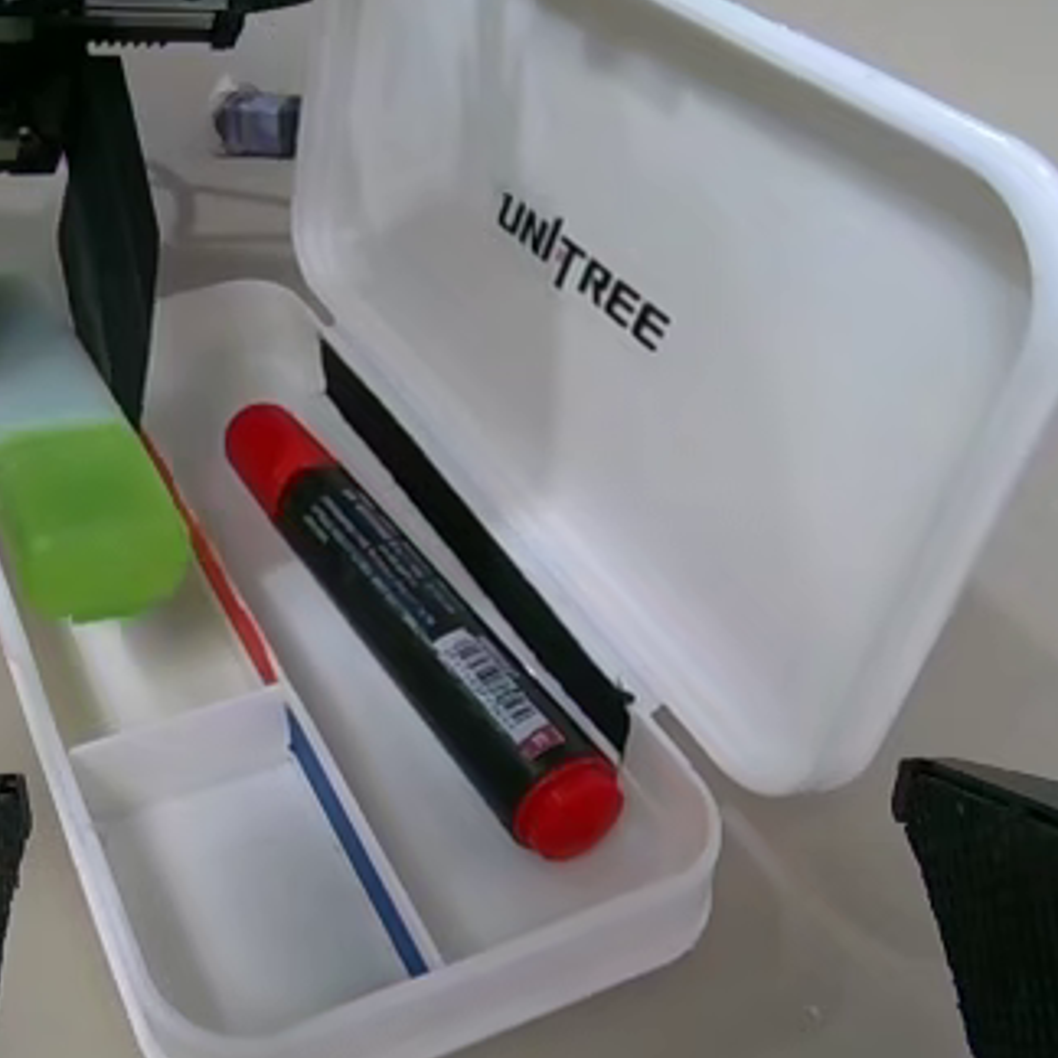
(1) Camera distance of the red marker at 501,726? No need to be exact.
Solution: From the lens, the red marker at 501,726 is about 18 cm away.
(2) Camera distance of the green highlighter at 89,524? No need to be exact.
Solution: From the lens, the green highlighter at 89,524 is about 19 cm away.
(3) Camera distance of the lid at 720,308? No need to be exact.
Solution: From the lens, the lid at 720,308 is about 16 cm away.
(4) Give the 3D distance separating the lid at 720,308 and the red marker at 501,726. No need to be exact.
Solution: Measured in 3D, the distance from the lid at 720,308 to the red marker at 501,726 is 6 cm.
